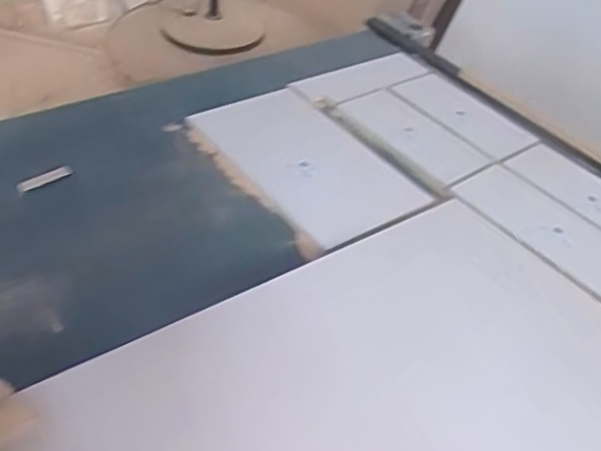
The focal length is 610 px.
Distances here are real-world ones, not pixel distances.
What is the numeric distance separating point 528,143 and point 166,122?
0.733 m

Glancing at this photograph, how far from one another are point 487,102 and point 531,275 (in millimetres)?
556

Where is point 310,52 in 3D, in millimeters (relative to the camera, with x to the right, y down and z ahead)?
(22, -403, 1420)

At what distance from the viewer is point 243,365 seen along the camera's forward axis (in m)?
0.847

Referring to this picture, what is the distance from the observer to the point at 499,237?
0.979 metres

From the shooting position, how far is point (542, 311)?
927 millimetres

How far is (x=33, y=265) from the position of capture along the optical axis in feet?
2.959

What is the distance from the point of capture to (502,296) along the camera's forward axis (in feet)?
3.071

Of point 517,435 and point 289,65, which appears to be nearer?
point 517,435

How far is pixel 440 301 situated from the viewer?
927mm

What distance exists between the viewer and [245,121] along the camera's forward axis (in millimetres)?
1234

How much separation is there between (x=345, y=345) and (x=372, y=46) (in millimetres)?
864

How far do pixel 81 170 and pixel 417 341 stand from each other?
652 mm

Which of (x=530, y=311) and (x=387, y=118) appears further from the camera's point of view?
(x=387, y=118)

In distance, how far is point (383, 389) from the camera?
0.879 metres

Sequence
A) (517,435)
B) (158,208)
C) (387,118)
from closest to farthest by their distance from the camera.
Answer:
(517,435), (158,208), (387,118)

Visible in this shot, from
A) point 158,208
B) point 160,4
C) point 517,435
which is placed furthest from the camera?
point 160,4

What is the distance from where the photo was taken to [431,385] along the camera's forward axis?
0.881m

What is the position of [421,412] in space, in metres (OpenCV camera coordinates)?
(0.172, 0.264, 0.863)

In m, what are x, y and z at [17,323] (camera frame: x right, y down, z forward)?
(-0.388, 0.134, 0.837)

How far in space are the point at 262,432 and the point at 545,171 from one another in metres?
0.732

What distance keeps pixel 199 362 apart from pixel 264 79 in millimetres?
708

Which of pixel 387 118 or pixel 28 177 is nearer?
pixel 28 177
